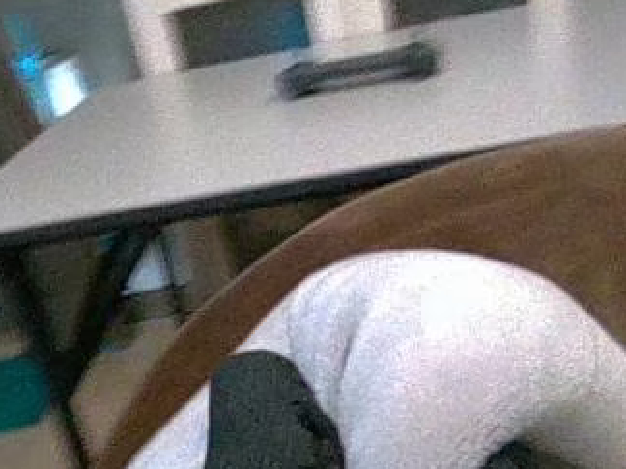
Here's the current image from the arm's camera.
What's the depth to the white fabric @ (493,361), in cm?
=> 7.0 cm
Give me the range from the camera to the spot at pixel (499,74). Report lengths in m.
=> 0.899 m
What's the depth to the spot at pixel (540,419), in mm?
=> 70 mm
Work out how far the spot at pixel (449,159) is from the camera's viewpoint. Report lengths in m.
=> 0.700 m
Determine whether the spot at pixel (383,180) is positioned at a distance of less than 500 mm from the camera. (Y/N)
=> N
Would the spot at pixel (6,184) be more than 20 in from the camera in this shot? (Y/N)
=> Y
